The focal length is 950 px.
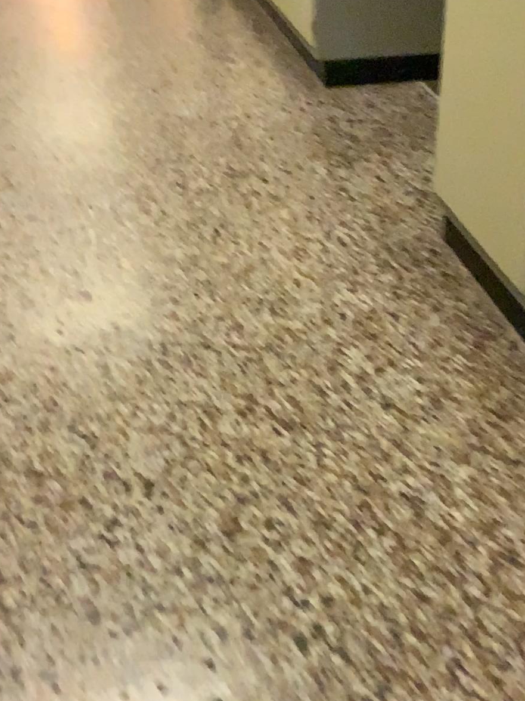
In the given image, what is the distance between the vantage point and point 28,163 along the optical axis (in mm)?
3327

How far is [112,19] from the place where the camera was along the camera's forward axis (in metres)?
4.98

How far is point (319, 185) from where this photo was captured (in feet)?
9.83

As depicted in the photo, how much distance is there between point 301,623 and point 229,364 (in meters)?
0.79

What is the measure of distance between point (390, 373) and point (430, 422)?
20 cm

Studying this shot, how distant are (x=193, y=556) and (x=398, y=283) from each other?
1.06m

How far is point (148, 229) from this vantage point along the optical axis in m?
2.81

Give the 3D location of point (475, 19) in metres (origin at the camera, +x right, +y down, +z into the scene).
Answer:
(0.46, -0.72, 2.12)

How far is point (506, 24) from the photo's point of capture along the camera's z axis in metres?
1.96

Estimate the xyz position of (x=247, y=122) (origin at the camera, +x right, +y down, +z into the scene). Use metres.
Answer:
(-0.05, -0.82, 3.52)

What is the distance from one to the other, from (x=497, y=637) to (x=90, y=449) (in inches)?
35.3

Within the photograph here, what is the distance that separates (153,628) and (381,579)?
0.39 m

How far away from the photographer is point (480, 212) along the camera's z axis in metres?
2.23

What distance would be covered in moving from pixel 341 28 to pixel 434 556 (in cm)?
254

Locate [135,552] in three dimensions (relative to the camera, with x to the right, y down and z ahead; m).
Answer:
(-0.23, 0.36, 1.68)

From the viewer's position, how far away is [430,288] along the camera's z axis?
7.96 feet

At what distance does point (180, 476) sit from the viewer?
6.08ft

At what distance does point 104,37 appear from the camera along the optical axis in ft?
15.4
